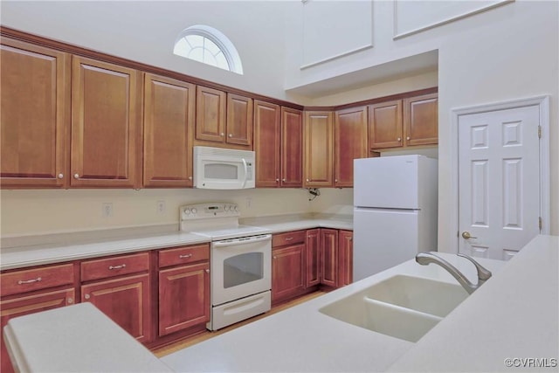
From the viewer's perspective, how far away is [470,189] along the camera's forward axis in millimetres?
2834

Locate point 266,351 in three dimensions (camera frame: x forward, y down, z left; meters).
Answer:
(0.83, 0.42, 0.03)

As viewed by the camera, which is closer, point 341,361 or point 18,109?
point 341,361

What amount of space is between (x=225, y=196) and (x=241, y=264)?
36.3 inches

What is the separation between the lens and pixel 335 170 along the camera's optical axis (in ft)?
13.3

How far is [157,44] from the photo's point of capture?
322cm

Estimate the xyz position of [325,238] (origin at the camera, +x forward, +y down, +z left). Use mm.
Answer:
(3887, 620, -543)

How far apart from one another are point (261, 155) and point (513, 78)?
2.36 metres

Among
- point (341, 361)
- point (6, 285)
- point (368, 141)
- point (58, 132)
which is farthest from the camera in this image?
point (368, 141)

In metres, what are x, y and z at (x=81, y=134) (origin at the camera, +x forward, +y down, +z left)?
(2.39, -0.38, 1.44)

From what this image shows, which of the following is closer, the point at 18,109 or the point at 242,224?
the point at 18,109

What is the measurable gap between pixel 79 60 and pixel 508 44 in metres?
3.32

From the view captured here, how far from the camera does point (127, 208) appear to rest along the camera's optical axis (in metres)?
2.96

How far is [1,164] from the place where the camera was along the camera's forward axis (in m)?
2.07

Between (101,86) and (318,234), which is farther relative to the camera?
(318,234)

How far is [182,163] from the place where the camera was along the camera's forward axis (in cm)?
296

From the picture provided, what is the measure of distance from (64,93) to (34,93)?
0.56 feet

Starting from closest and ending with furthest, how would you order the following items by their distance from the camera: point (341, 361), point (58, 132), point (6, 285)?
point (341, 361)
point (6, 285)
point (58, 132)

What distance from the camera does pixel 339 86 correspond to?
4188 mm

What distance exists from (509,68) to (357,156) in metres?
1.67

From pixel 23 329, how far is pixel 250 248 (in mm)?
2482

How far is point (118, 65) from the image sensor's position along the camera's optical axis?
2578 millimetres

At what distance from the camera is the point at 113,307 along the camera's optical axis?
233cm
